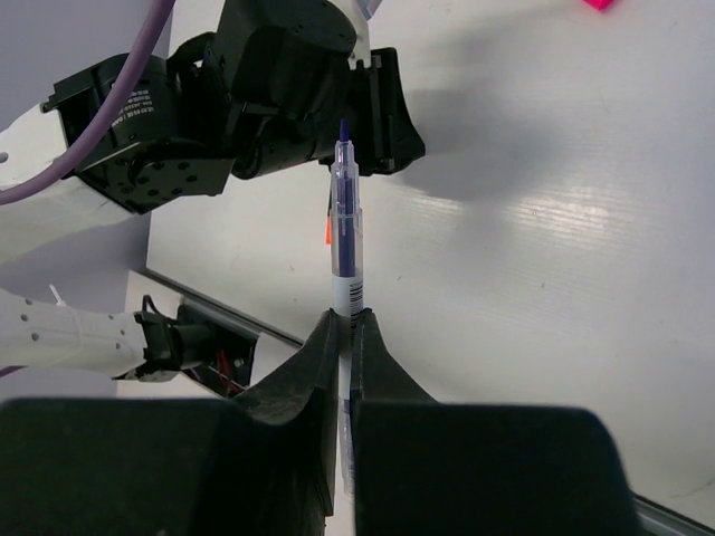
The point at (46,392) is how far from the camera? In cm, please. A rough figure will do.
77 cm
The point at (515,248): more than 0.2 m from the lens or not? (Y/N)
Y
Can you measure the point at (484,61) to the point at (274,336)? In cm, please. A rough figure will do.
40 cm
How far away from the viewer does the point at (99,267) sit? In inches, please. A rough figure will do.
31 in
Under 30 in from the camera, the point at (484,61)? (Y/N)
Y
